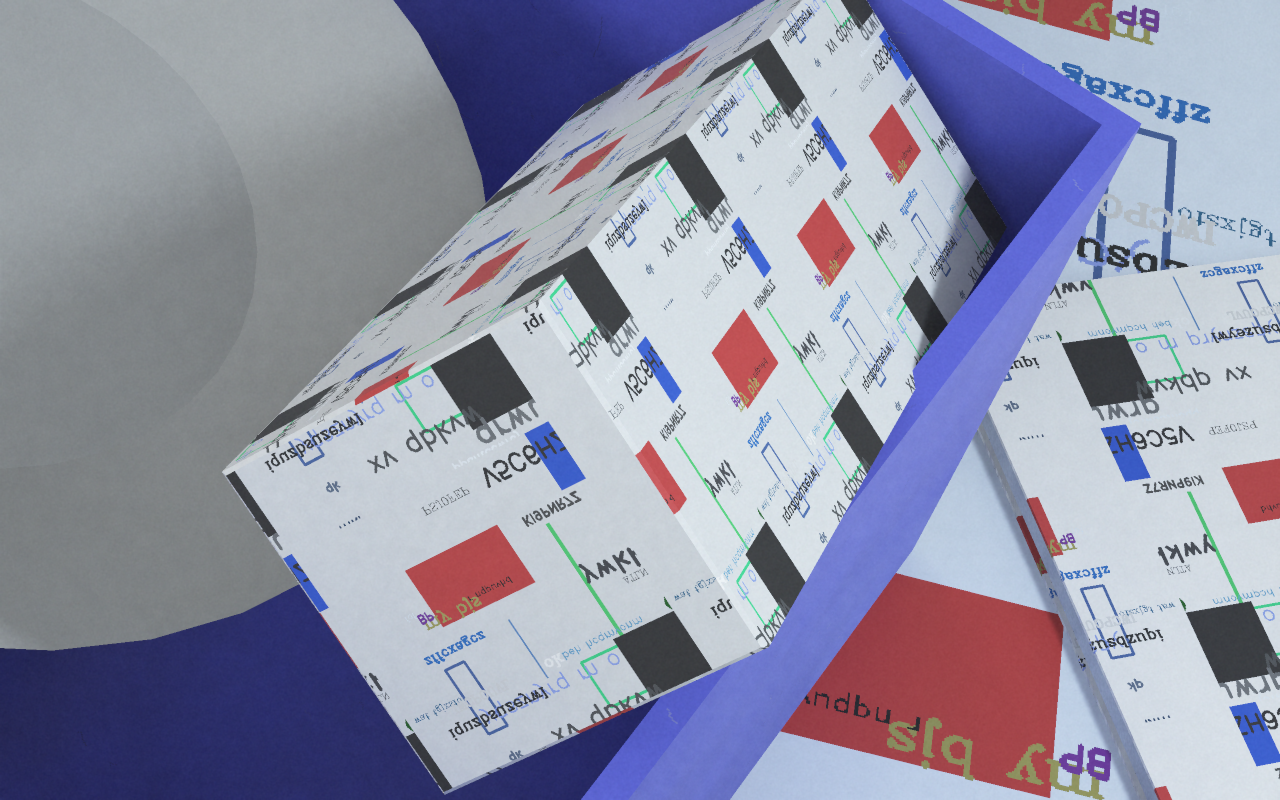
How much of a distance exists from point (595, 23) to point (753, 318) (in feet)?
0.597

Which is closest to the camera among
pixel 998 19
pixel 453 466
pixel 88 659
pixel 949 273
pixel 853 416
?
pixel 453 466

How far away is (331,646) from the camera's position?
2.462 feet

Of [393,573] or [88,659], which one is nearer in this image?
[393,573]

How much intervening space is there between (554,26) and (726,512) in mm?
240

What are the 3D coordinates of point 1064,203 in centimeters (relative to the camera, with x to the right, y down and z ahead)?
(8.8, -4.1, 65.5)

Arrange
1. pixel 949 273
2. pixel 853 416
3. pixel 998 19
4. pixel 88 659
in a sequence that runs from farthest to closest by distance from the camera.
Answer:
pixel 998 19 → pixel 88 659 → pixel 949 273 → pixel 853 416

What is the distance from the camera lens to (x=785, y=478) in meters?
0.556

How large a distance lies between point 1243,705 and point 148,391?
0.999 ft

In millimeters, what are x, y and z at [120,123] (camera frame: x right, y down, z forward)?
(-110, -59, 669)

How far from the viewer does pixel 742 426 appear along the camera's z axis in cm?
55.1

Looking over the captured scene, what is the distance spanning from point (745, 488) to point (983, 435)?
0.984ft

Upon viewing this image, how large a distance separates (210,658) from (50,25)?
15.7 cm

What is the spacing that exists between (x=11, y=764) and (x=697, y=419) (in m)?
0.245

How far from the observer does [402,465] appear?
0.532m

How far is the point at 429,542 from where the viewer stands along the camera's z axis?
1.761ft

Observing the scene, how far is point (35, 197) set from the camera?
2.133ft

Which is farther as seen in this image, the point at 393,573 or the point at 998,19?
the point at 998,19

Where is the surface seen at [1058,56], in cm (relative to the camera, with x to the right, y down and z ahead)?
(12.2, -10.0, 92.3)

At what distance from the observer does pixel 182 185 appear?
66.7 cm

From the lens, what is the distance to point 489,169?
792mm

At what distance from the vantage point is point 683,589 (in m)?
0.525
